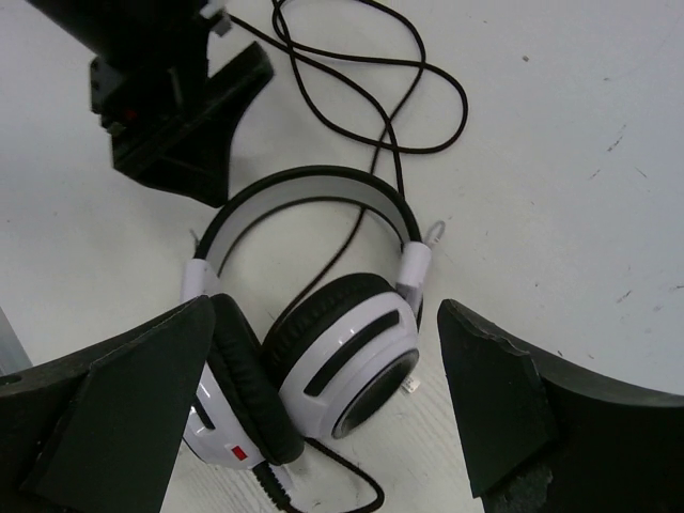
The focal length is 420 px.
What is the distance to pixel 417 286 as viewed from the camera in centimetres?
25.0

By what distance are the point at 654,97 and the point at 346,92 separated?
27.1cm

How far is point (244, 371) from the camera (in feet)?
0.656

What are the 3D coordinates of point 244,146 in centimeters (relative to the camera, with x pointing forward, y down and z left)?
(35.5, -9.9, 8.3)

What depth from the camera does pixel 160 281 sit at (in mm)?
317

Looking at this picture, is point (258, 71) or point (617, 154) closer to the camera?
point (258, 71)

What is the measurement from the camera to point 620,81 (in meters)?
0.370

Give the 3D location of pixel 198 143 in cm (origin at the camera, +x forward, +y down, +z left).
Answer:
(23.6, -6.8, 8.2)

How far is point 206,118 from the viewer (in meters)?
0.214

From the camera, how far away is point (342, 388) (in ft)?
0.671

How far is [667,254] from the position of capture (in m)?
0.316

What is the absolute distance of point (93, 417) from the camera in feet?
0.256

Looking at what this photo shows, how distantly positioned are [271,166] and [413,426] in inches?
9.00

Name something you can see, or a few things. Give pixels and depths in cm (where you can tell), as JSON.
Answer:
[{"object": "ear cups", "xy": [340, 357], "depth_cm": 20.2}, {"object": "cord", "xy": [419, 77]}, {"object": "headband", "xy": [310, 190], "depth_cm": 32.0}]

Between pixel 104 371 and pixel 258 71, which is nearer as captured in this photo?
pixel 104 371

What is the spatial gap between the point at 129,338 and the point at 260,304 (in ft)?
0.682

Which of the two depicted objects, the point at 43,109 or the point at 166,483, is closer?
the point at 166,483

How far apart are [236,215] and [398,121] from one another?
16.3cm
